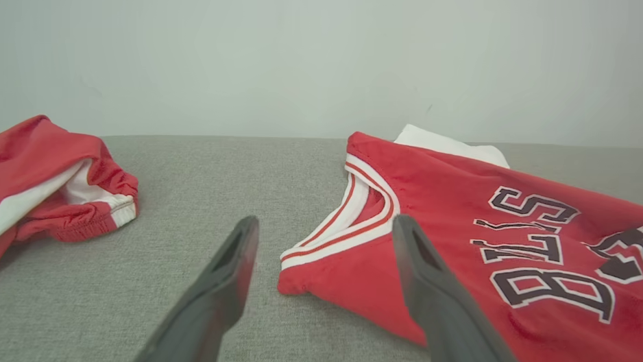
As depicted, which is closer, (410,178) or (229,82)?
(410,178)

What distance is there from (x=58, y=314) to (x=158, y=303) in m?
0.06

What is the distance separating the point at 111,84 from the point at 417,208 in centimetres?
55.4

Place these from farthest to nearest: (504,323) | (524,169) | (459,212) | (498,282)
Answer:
(524,169) > (459,212) > (498,282) > (504,323)

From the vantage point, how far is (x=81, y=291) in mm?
206

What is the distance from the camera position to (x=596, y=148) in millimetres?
468

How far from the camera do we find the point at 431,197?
0.29 meters

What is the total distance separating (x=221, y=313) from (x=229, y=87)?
22.05 inches

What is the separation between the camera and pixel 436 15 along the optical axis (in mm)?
559

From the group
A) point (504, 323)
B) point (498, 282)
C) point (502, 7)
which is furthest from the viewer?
point (502, 7)

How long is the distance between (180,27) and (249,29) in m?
0.11

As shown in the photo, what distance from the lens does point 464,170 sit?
300mm

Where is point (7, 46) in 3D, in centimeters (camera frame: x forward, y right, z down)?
(53.3, -50.6, -21.8)

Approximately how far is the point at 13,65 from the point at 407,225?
0.73 metres

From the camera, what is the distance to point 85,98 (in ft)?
1.89

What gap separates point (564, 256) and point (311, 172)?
22.9 cm

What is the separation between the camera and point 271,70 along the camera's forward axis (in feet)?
1.90

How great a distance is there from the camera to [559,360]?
0.513 ft

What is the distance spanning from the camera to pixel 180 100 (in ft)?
1.93

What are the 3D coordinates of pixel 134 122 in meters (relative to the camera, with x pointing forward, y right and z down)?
(0.600, -0.332, -0.104)

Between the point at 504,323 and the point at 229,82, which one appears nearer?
the point at 504,323

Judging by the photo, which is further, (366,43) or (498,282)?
(366,43)

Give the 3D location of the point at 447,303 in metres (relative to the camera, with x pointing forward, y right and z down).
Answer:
(0.073, 0.029, 0.028)
